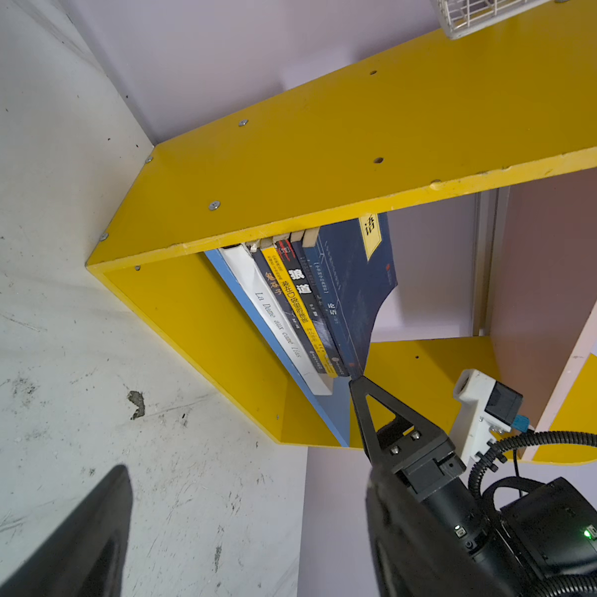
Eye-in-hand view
If the yellow label seen at (376,237) is towed to the right on screen, is it being pulled toward the white book seen at (237,255)? no
Told to pick the object farther left in the photo, which should the robot choose: the navy book seen at (347,247) or the white book seen at (237,255)? the white book
Which word, right or left, makes 'the navy book seen at (347,247) is not to the ___ of the gripper' false from the camera's view? right
